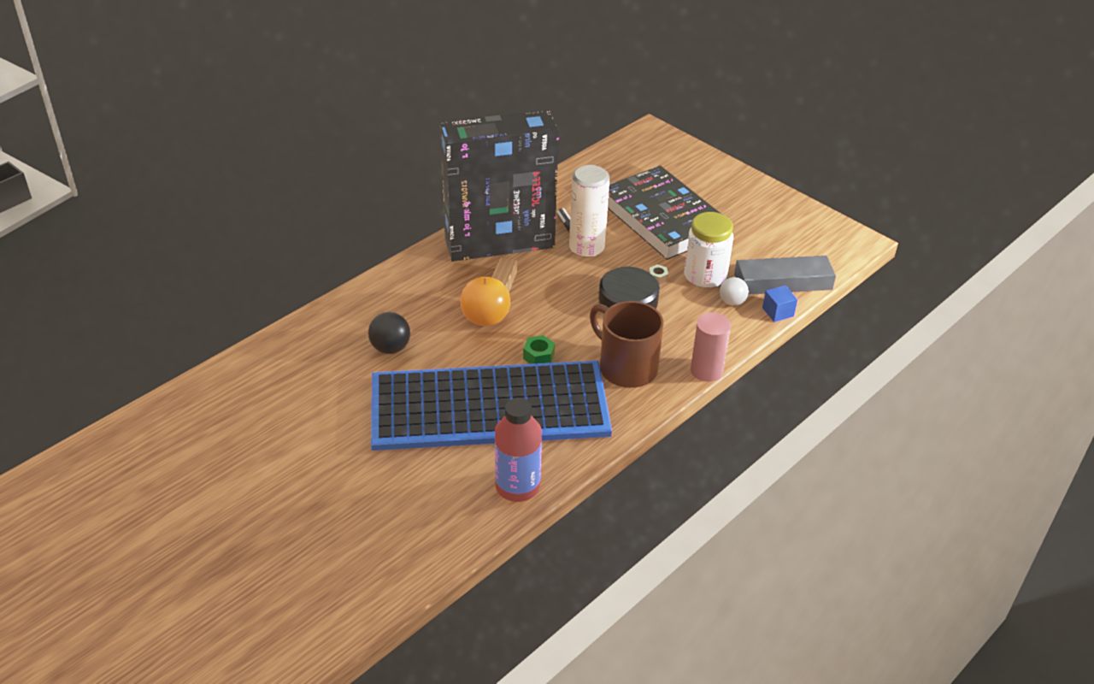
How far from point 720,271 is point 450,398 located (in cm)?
44.7

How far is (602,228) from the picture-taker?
1.76m

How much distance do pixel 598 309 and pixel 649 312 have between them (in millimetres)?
68

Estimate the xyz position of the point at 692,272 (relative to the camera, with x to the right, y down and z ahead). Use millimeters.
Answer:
(210, -100, 1724)

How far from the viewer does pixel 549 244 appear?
179.3 cm

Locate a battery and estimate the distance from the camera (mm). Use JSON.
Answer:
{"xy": [564, 218], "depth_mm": 1833}

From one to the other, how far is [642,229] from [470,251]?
0.27 meters

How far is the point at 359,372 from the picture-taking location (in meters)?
1.59

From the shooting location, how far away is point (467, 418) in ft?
4.96

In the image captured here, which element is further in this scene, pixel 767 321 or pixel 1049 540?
pixel 1049 540

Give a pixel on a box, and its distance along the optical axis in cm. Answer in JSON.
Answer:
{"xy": [499, 184], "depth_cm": 169.6}

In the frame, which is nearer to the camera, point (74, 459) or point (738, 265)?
point (74, 459)

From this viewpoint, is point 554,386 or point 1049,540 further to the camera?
point 1049,540

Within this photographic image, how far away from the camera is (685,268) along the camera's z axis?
174.5cm

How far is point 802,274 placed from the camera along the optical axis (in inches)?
67.75

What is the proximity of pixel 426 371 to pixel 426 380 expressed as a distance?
2.0 centimetres

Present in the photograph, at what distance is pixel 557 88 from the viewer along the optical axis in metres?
3.33

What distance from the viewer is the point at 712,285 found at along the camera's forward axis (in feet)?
5.67

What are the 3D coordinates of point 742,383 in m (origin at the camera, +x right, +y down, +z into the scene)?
(0.404, 0.086, 2.479)
